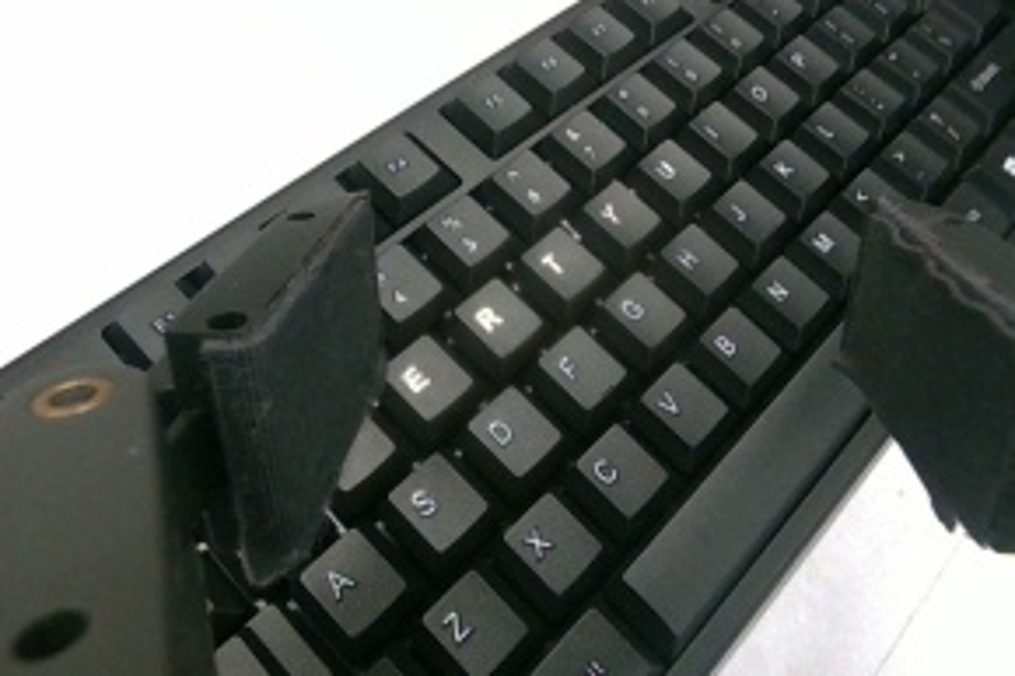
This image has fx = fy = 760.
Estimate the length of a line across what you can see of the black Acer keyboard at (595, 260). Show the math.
Physical span ≈ 12.9 cm
Edges: (474, 70), (789, 563)
Span in the image = sqrt((789 - 474)^2 + (563 - 70)^2) = 585 px
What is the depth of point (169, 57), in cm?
19.5
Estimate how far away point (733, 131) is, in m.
0.183
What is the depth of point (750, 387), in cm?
15.4
